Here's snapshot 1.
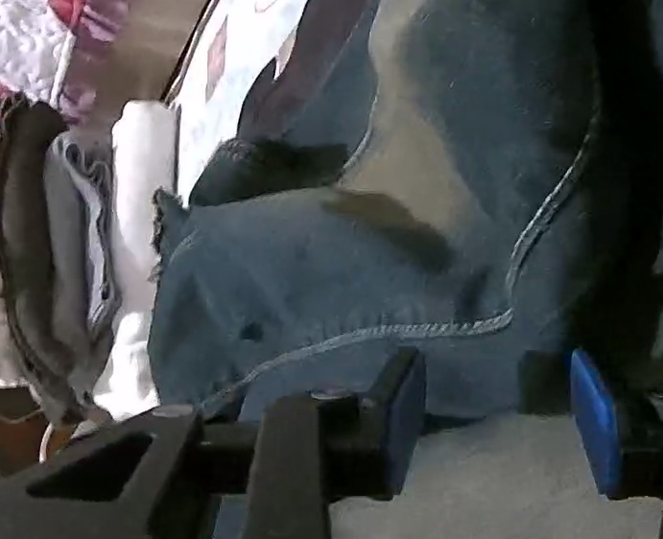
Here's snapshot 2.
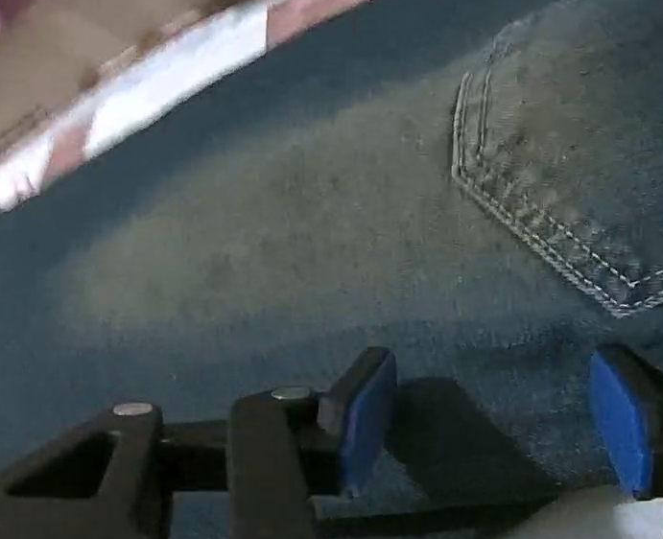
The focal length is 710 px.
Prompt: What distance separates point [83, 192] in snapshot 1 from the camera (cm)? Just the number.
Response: 73.0

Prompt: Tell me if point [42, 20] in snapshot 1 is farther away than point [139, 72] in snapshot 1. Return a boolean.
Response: False

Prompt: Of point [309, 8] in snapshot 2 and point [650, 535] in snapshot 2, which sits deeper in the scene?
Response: point [309, 8] in snapshot 2

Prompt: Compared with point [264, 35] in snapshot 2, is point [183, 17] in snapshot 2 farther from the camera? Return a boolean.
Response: True

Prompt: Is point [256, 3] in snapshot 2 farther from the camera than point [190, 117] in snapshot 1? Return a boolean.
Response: False

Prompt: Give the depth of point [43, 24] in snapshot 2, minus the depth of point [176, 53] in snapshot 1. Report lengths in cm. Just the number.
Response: -31.4

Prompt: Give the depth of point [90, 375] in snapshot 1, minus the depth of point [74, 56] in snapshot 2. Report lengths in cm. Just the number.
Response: 23.4

